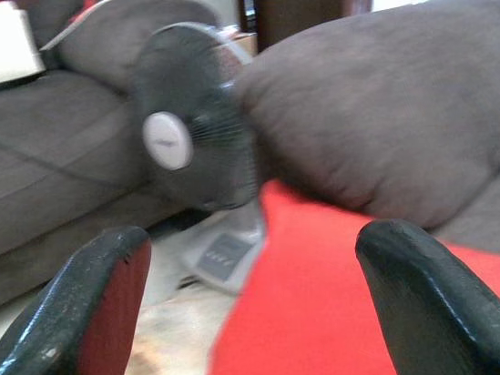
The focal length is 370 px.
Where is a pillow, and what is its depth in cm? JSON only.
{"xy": [385, 113], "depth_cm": 32.9}
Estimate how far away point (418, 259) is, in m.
0.075
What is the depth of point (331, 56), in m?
0.364
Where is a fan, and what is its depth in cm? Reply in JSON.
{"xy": [190, 122], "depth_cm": 59.3}
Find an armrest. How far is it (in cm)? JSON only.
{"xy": [102, 49], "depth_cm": 80.1}
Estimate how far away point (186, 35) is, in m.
0.573
